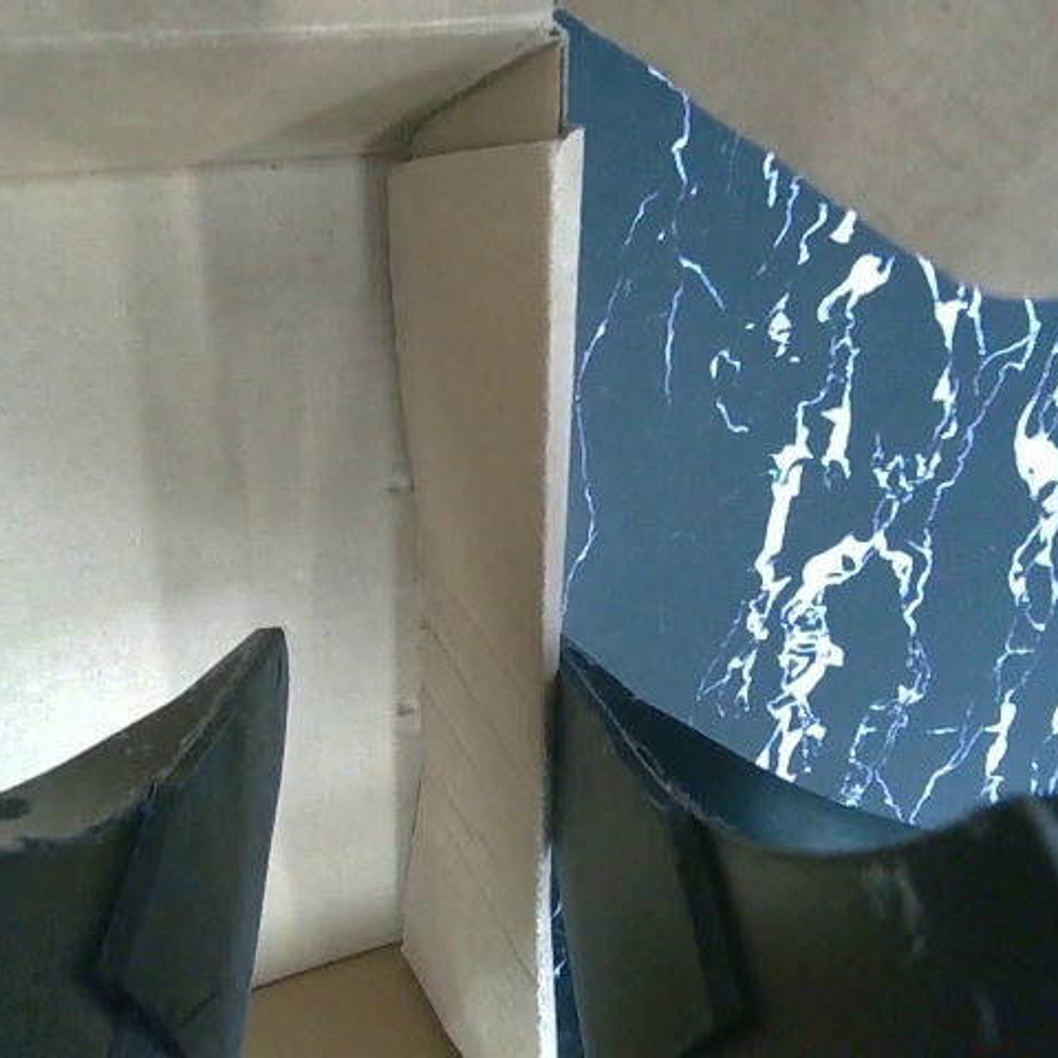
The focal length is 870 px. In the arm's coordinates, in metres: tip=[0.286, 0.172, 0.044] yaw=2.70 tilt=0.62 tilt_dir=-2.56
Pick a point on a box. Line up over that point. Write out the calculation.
Box: at (142, 329)
Where the gripper would land: (349, 576)
Error right in the image ≈ -0.036 m
Error up in the image ≈ 0.053 m
Image right, in the arm's axes = (cos(yaw), sin(yaw)) = (cos(2.70), sin(2.70)) = (-0.904, 0.427)
Image up, in the arm's axes = (-sin(yaw), cos(yaw)) = (-0.427, -0.904)
Move = error right × image right + error up × image up = -0.036 × (-0.904, 0.427) + 0.053 × (-0.427, -0.904) = (0.010, -0.063) m
Goal = tip + move = (0.286, 0.172) + (0.010, -0.063) = (0.296, 0.109) m
Length of the move = √(0.010² + (-0.063)²) = 0.064 m
Lined up to begin with (within 0.02 m)? 0.064 ≥ 0.02, so no
